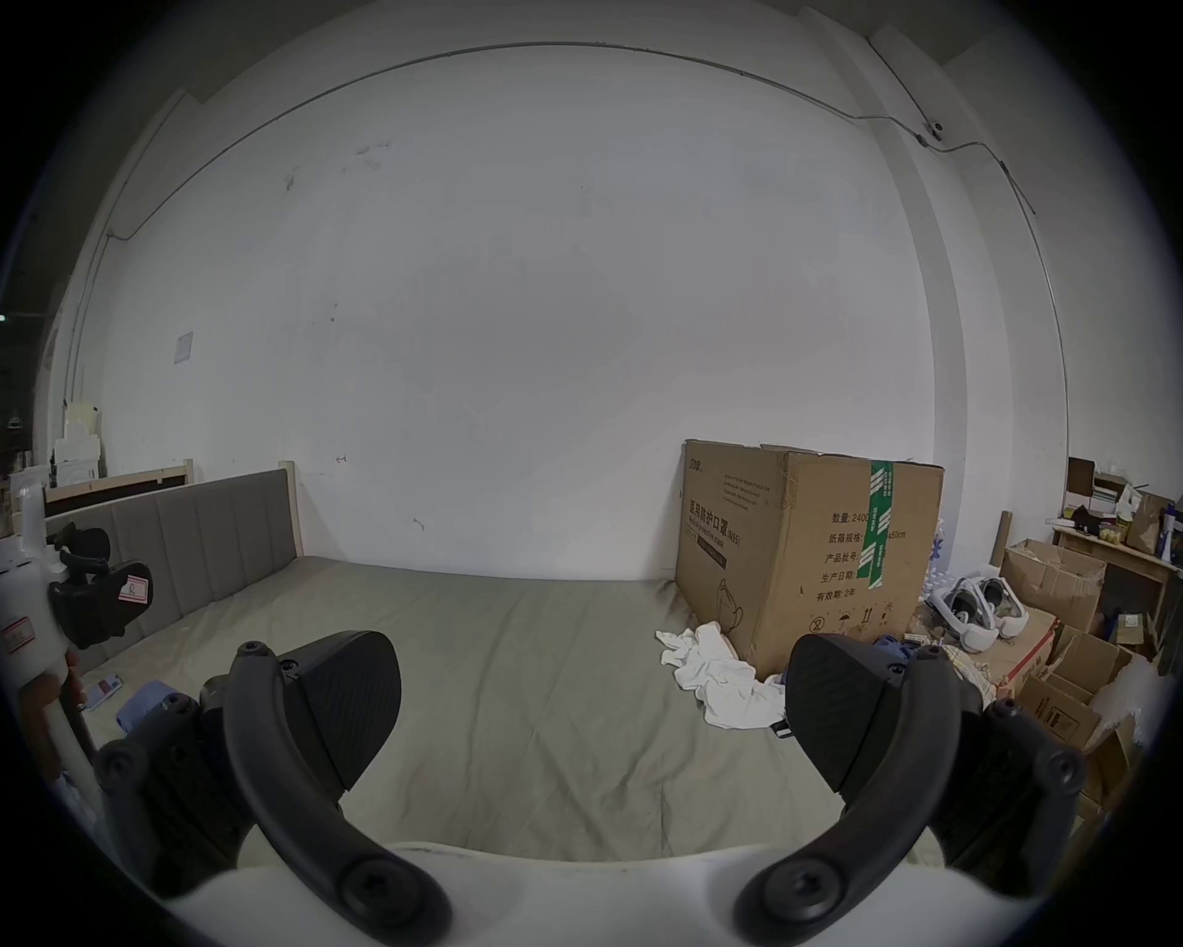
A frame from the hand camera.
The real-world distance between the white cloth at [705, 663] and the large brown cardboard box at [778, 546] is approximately 290 mm.
